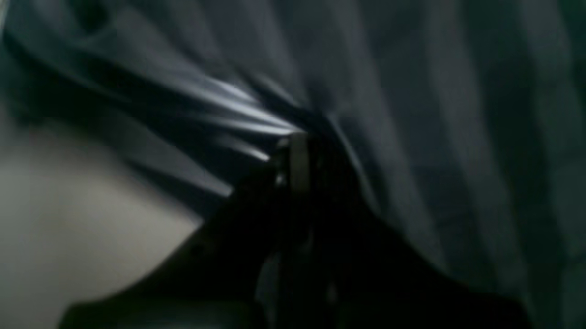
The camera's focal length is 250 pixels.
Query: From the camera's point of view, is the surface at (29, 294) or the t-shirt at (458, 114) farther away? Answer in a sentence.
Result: Between the t-shirt at (458, 114) and the surface at (29, 294), the more distant from the lens is the surface at (29, 294).
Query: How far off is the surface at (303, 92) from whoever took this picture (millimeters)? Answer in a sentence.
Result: The surface at (303, 92) has a depth from the camera of 121 millimeters.
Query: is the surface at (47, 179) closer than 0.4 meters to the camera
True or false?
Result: true
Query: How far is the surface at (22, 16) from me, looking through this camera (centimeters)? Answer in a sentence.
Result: The z-distance from the camera to the surface at (22, 16) is 13.7 centimeters.
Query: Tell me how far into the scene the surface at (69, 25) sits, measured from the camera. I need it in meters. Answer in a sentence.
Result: The camera sees the surface at (69, 25) at a depth of 0.132 meters.
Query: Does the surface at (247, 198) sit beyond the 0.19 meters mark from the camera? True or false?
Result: false
